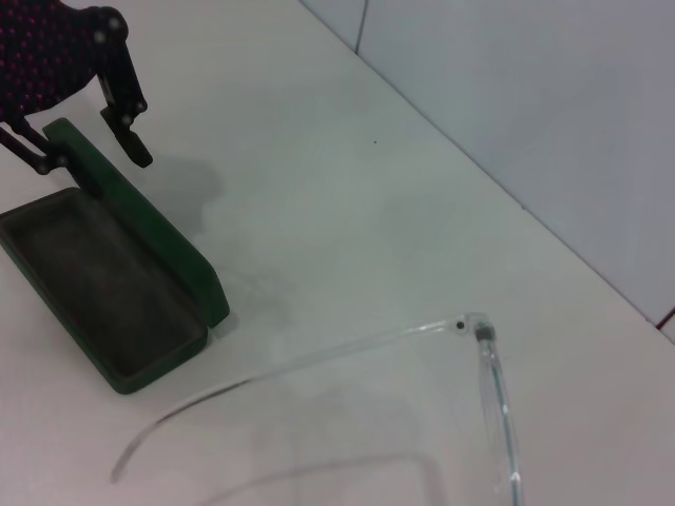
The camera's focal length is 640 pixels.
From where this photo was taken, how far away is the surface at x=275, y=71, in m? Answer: About 0.683 m from the camera.
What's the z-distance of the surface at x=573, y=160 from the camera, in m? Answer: Its depth is about 0.551 m.
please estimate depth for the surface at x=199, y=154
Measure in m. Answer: Estimated at 0.567 m.
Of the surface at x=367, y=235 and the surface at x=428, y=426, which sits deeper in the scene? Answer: the surface at x=367, y=235
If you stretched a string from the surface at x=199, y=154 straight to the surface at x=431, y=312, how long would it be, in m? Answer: Roughly 0.247 m in a straight line.
